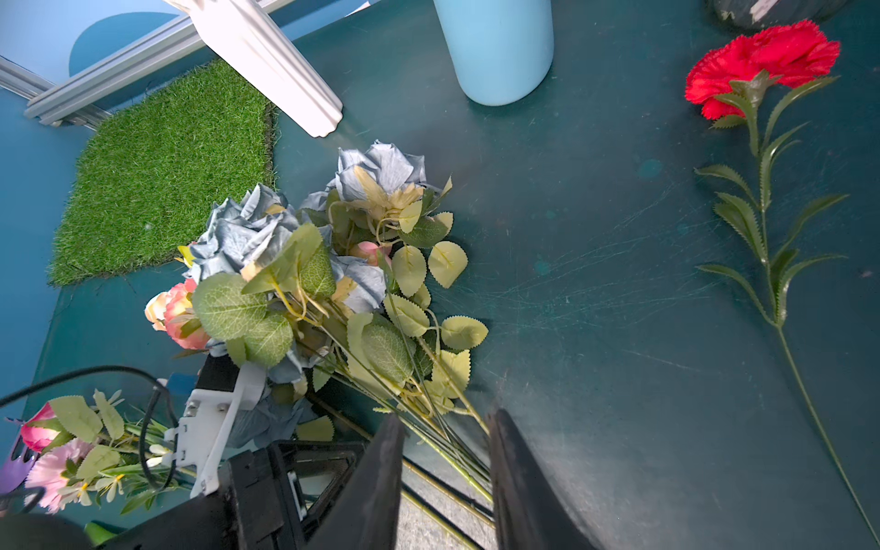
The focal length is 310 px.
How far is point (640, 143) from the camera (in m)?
0.271
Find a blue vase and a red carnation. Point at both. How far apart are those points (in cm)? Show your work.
Blue vase: pixel (499, 33), depth ≈ 24.8 cm
Red carnation: pixel (793, 50), depth ≈ 20.0 cm
Offset across the image ≈ 18.8 cm
Depth offset = 24.8 - 20.0 = 4.8 cm
Total distance = √(offset across the image² + depth offset²) = √(18.8² + 4.8²) = 19.4 cm
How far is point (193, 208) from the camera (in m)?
0.459
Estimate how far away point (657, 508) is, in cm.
20.3
